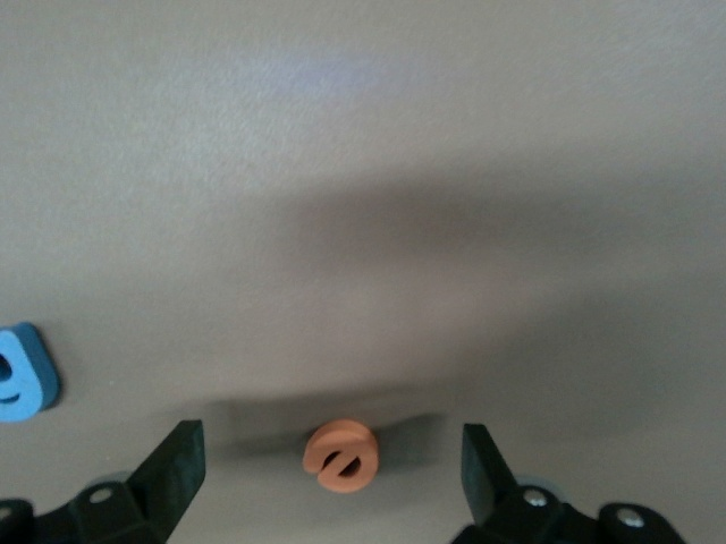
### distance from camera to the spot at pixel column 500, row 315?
About 15.1 centimetres from the camera.

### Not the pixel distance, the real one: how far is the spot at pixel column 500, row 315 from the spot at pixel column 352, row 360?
They're about 5.4 centimetres apart.

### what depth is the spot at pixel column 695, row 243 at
Close to 14.4 centimetres.

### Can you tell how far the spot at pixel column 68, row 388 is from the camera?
Somewhere near 16.0 centimetres.

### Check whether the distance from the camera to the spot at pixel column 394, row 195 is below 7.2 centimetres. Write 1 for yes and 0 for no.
0

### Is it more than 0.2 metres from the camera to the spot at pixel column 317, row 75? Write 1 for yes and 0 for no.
0

